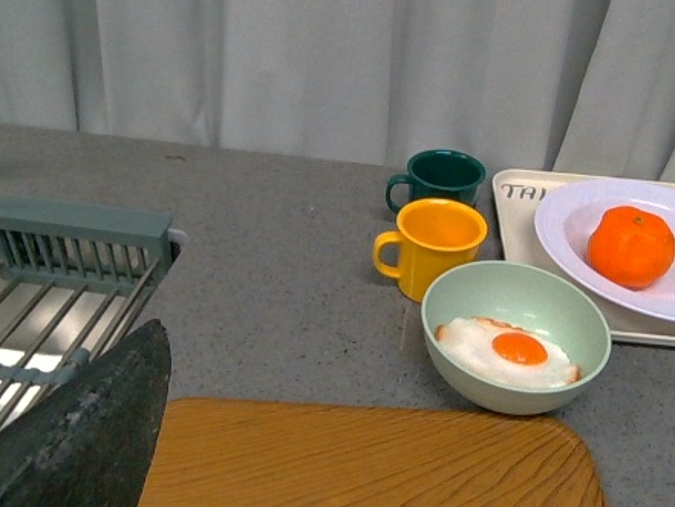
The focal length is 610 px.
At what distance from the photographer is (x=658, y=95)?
2.077 feet

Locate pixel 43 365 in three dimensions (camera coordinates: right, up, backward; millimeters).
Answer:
(-255, -97, -543)

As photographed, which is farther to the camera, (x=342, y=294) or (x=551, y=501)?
(x=342, y=294)

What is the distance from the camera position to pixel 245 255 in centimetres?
58.8

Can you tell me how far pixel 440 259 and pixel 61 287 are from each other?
388 mm

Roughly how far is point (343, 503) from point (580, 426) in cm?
18.2

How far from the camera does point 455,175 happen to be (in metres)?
0.614

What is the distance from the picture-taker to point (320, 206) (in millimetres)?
662

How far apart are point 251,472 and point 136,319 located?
0.192m

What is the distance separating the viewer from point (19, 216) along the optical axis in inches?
24.45

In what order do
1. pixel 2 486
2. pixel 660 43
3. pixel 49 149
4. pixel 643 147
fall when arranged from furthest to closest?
pixel 49 149, pixel 643 147, pixel 660 43, pixel 2 486

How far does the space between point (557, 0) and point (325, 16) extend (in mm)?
238

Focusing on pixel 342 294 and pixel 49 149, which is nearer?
pixel 342 294

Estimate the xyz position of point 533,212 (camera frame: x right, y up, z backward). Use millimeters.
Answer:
(213, 45, -654)

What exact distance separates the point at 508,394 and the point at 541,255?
238 millimetres

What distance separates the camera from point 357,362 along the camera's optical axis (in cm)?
47.4

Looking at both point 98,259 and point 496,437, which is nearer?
point 496,437

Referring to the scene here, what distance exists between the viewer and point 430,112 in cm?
69.2

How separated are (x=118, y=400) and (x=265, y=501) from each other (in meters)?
0.312

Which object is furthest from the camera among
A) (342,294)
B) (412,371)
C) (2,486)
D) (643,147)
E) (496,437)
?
(643,147)

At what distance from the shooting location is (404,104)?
2.278 feet

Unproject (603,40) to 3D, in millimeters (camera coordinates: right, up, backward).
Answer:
(271, 216, -600)

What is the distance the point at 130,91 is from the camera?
0.737 metres
